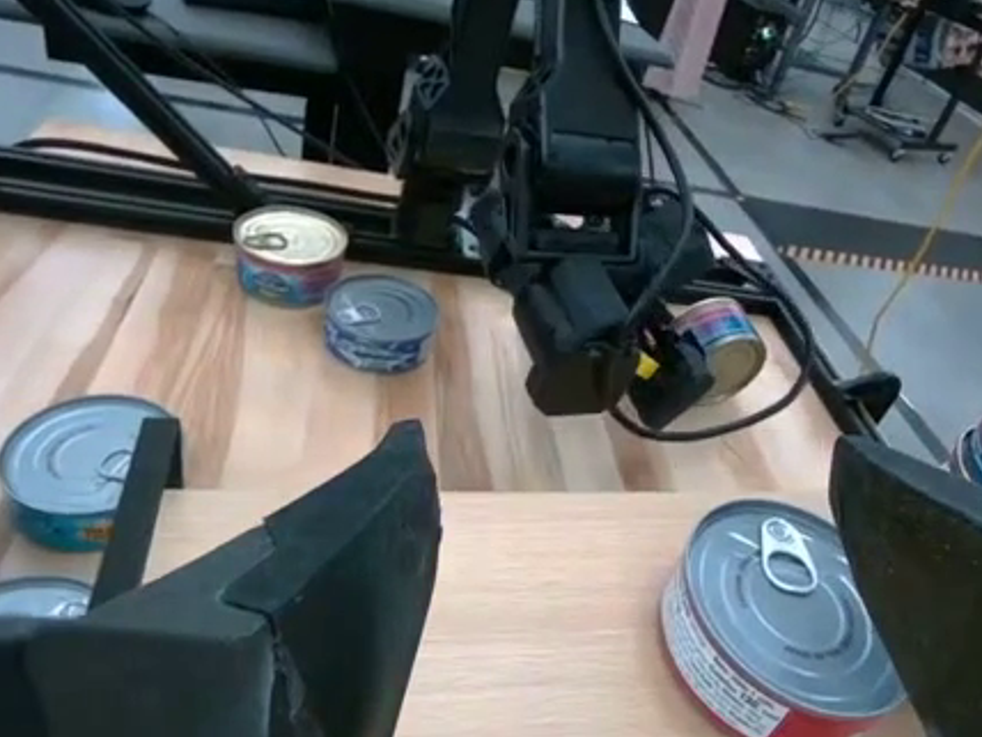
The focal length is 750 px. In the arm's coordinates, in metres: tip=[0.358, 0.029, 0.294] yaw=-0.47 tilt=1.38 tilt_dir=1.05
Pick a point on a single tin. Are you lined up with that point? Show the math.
Single tin: at (783, 609)
Where the gripper would land if lowered straight down: below the picture
Gap right in the picture ≈ 0.096 m
Gap up in the picture ≈ 0.083 m
Picture right, in the arm's axes = (cos(yaw), sin(yaw)) = (cos(-0.47), sin(-0.47)) = (0.892, -0.453)
Picture up, in the arm's axes = (-sin(yaw), cos(yaw)) = (0.453, 0.892)
Move = gap right × picture right + gap up × picture up = 0.096 × (0.892, -0.453) + 0.083 × (0.453, 0.892) = (0.123, 0.031) m
Target = tip + move = (0.358, 0.029) + (0.123, 0.031) = (0.481, 0.060) m
Length of the move = √(0.123² + 0.031²) = 0.127 m
Lined up (within 0.02 m)? 0.127 ≥ 0.02, so no
